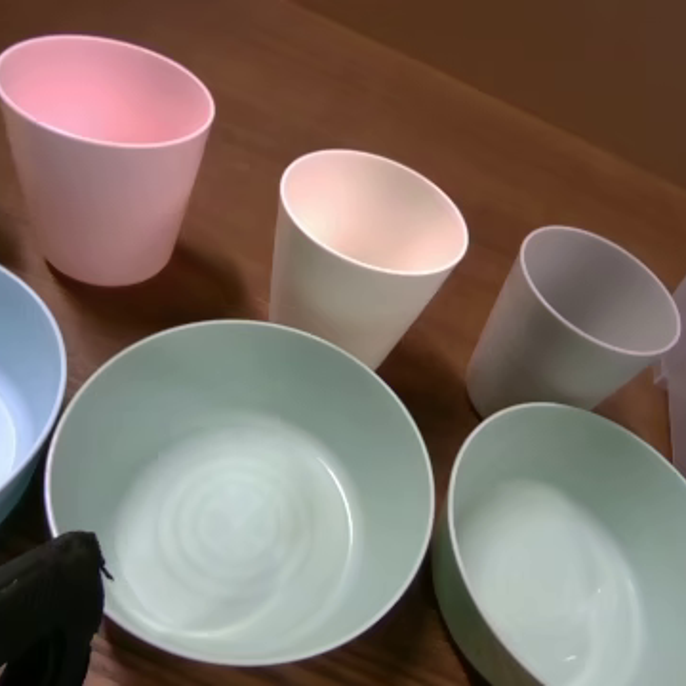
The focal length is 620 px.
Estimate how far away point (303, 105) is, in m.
0.45
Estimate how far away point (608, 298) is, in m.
0.30
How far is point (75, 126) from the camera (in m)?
0.27
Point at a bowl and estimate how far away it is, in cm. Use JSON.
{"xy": [239, 467], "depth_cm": 24.2}
